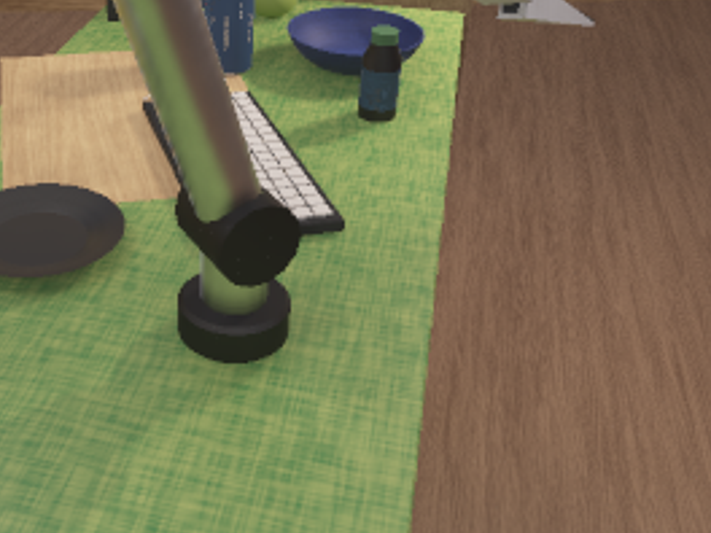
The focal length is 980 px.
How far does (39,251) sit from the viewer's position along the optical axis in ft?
2.769

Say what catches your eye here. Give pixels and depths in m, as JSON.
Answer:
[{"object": "bottle", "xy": [381, 76], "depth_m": 1.096}, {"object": "can", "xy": [230, 17], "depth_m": 1.158}, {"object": "bowl", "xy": [348, 36], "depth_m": 1.310}, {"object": "plate", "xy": [36, 230], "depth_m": 0.872}]

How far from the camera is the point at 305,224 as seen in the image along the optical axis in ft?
2.976

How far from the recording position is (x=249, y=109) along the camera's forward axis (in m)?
1.094

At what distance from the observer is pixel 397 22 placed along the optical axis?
1.298m

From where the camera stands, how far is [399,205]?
97.7cm

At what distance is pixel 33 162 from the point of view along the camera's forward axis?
98.3cm

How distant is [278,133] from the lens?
3.463 feet
